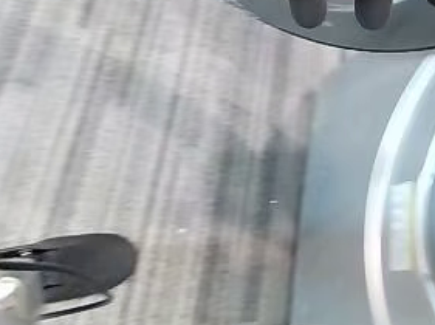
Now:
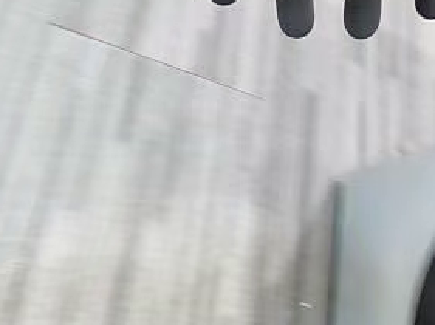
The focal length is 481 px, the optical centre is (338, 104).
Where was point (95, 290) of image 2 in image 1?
[49, 158]
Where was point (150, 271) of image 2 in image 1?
[108, 149]
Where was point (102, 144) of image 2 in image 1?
[62, 26]
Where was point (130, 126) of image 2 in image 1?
[91, 13]
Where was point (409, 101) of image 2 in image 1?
hidden
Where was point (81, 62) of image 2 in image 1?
out of view
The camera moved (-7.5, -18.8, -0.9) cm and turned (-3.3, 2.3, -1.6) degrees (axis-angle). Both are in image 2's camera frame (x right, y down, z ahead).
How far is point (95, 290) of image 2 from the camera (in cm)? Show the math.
Same point in image 1: (49, 158)
Lens distortion: small
Corrected for the turn = (49, 158) rotated by (3.3, -2.3, 1.6) degrees = (22, 123)
Shift in y = 123 - 290 = -167 px
Pixels from centre = 123 - 104 = 19 px
Depth = (focal length * move down - pixels from centre * move ahead) / shift = (481 * (-18.8) - 19 * (-0.9)) / (-167) = (-9042.8 - (-17.1)) / (-167) = -9025.7 / (-167) = 54.0 cm
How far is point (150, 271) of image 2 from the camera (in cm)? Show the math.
Same point in image 1: (108, 149)
Lens distortion: small
Corrected for the turn = (108, 149) rotated by (3.3, -2.3, 1.6) degrees = (84, 115)
Shift in y = 115 - 271 = -156 px
Pixels from centre = 115 - 104 = 11 px
Depth = (focal length * move down - pixels from centre * move ahead) / shift = (481 * (-18.8) - 11 * (-0.9)) / (-156) = (-9042.8 - (-9.9)) / (-156) = -9032.9 / (-156) = 57.9 cm
